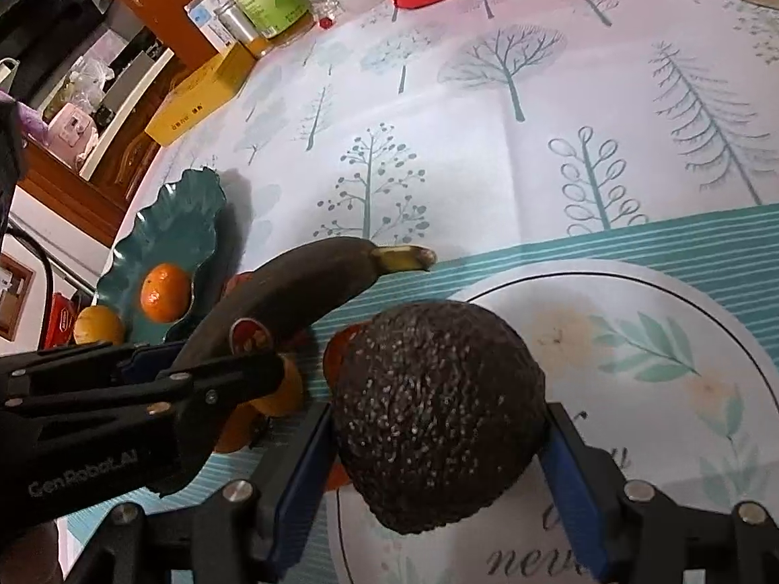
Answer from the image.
[request] What would you say the width of the avocado located at (440, 411) is?
[reply] 6.0 cm
[request] Which would the camera see as farther away: the dark green scalloped plate located at (175, 229) or the yellow box located at (224, 74)?
[reply] the yellow box
[request] Give me the depth of the avocado located at (440, 411).
[reply] 9.6 cm
